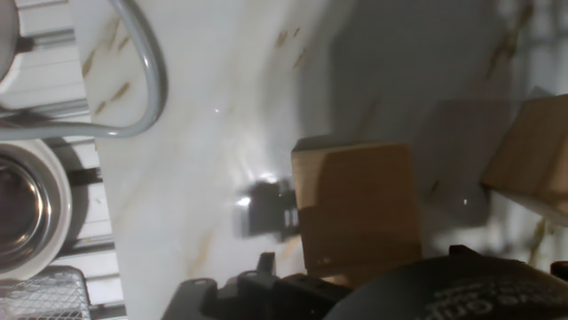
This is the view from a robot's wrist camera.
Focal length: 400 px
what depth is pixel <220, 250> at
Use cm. 26.4
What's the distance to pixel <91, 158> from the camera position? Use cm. 26.3
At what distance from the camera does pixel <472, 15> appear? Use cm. 25.5
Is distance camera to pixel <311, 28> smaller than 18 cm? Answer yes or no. no
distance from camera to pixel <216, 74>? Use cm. 25.7
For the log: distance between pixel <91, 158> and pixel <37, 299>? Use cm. 10.0
